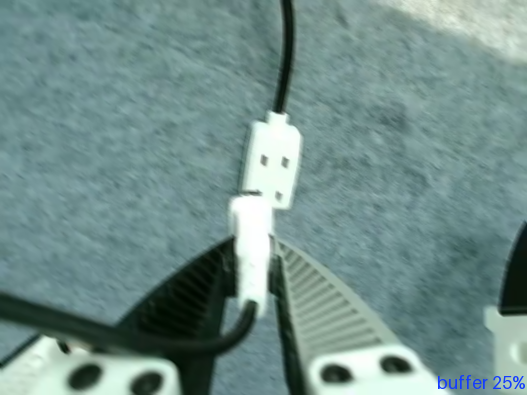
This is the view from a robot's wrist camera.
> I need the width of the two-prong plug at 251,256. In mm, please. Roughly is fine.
12 mm
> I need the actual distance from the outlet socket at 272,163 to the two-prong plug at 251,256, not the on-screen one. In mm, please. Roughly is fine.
97 mm
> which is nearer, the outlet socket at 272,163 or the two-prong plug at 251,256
the two-prong plug
